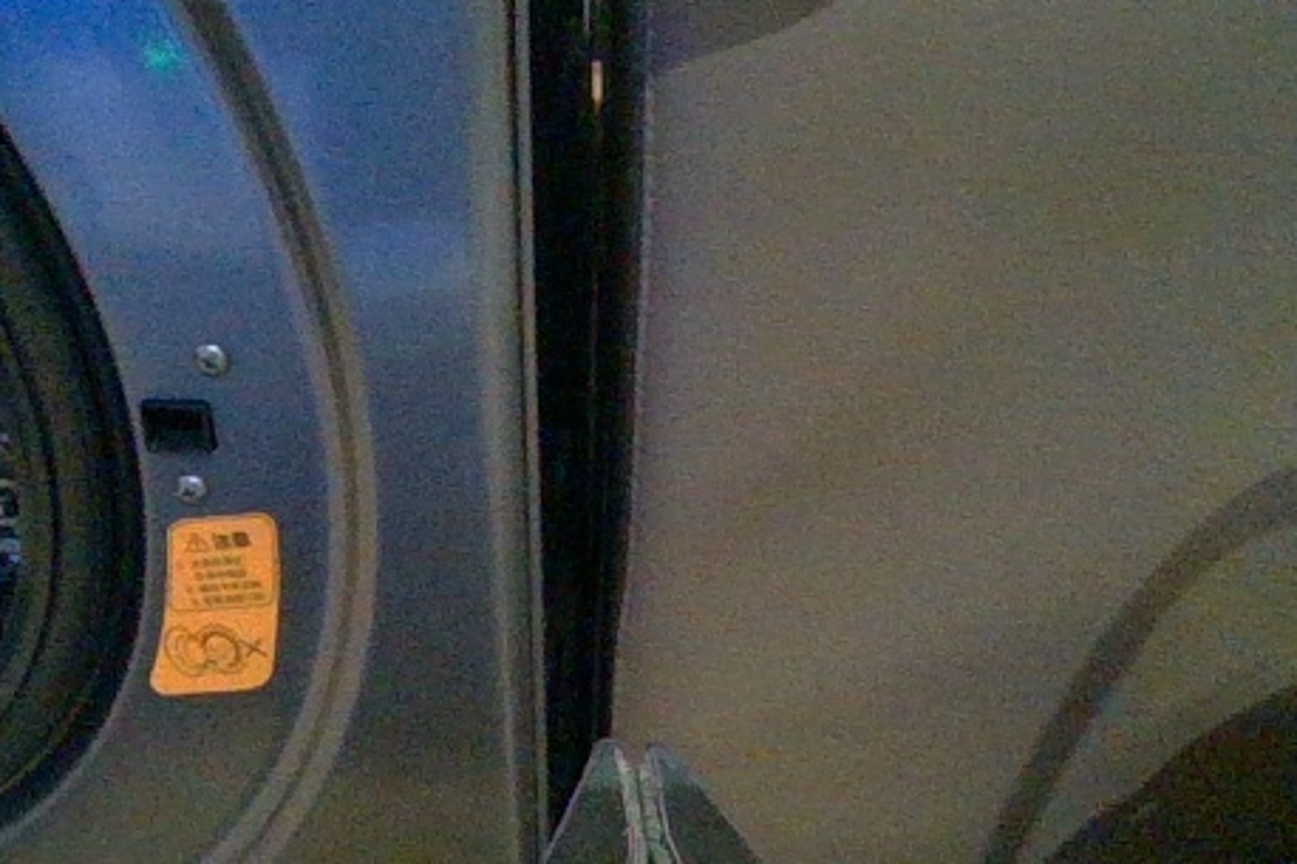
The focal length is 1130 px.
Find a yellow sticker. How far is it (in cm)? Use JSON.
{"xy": [216, 647], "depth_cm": 32.5}
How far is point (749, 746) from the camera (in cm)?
35.7
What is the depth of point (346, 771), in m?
0.341
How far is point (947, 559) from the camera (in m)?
0.311
